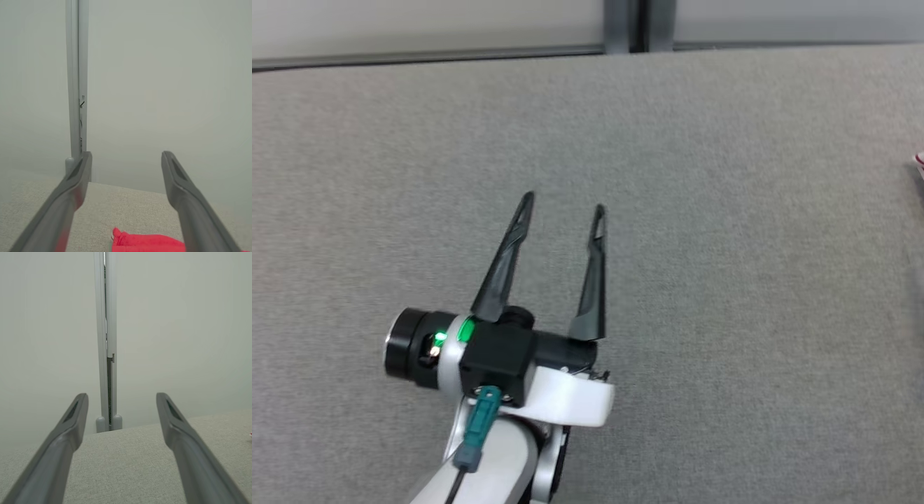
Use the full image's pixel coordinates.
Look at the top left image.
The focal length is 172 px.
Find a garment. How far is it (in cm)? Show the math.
Pixel: (144, 241)
Endpoints: (113, 239), (176, 239)
Size in the image = 176 − 113 = 63 px
Actual size ≈ 8.3 cm
Distance from the camera = focal length × actual size ÷ size in the image = 172 × 8.3 ÷ 63 = 22.7 cm
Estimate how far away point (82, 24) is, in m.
0.53
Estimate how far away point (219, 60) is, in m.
0.51
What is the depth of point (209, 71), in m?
0.53
